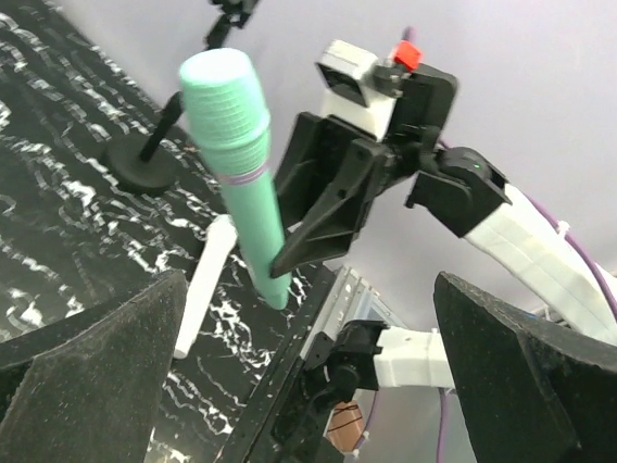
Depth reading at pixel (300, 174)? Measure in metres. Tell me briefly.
0.354 m or so.

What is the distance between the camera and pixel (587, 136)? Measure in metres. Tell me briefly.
I'd say 0.600 m.

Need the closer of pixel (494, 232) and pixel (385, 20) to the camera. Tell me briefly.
Pixel (494, 232), it seems.

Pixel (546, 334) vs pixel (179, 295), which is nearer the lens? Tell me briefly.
Closer: pixel (546, 334)

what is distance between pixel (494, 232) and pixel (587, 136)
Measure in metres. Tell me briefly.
Around 0.337 m, point to point.

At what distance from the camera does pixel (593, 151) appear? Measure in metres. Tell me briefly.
Maybe 0.607 m.

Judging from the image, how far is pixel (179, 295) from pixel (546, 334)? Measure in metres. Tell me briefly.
About 0.109 m, straight-line.

